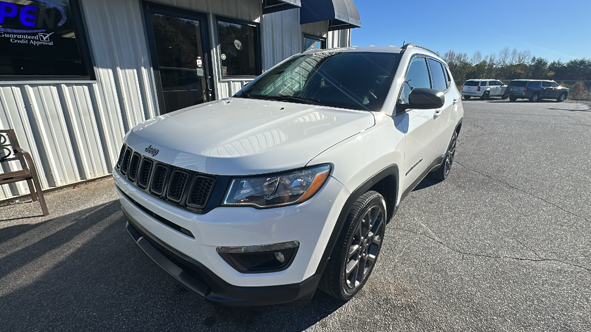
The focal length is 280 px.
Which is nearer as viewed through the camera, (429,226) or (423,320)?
(423,320)

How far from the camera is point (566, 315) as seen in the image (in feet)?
6.24

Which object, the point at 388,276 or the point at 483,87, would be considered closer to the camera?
the point at 388,276

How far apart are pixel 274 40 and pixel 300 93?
471 centimetres

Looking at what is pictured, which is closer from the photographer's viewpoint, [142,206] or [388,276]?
[142,206]

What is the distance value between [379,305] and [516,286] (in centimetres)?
111

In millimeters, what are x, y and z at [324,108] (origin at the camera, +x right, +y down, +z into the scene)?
(218, -437, 2146)

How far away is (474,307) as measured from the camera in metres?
1.96

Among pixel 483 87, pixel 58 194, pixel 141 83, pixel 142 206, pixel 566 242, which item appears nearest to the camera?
pixel 142 206

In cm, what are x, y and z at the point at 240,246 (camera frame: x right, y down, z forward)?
(-27, 40, 140)

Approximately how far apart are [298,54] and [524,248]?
303 cm

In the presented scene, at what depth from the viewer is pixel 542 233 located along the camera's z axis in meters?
2.90

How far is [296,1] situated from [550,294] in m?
5.92

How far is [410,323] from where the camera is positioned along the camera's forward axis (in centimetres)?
183

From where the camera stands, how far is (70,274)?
225 cm

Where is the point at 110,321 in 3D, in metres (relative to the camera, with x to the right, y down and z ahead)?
(-1.19, 1.00, 1.82)

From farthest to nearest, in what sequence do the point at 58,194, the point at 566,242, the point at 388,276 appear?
the point at 58,194
the point at 566,242
the point at 388,276

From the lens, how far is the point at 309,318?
187 cm

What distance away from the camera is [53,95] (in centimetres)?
360

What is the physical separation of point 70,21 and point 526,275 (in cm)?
566

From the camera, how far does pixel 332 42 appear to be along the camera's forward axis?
9023 millimetres

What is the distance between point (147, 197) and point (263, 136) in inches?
30.2

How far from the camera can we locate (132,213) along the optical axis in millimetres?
1843
